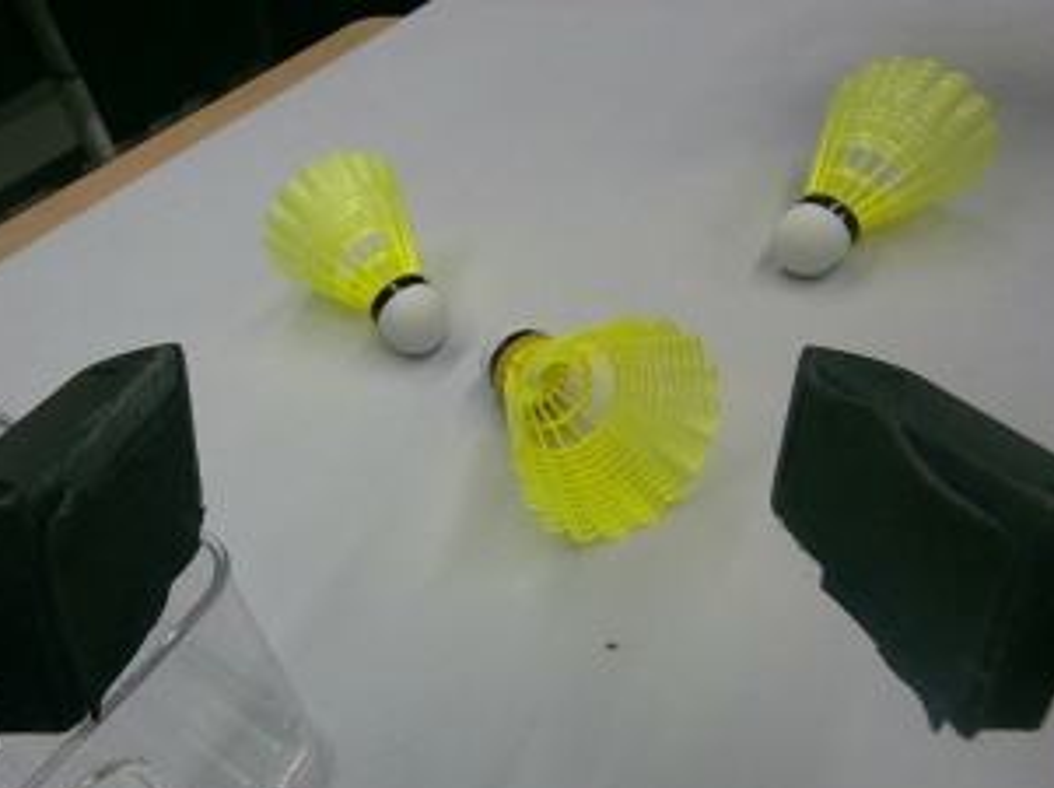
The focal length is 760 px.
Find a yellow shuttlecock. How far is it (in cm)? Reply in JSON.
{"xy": [908, 134], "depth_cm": 27.8}
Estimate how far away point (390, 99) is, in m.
0.503
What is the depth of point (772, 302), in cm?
28.3
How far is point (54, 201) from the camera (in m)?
0.501
